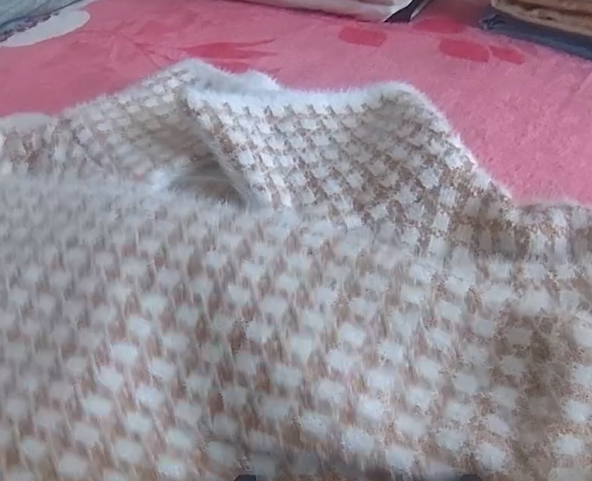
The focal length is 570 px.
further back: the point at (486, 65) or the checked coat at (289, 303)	The point at (486, 65).
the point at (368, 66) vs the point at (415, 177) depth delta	16.8 centimetres.
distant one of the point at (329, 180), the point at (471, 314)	The point at (329, 180).
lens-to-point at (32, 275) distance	19.2 centimetres.
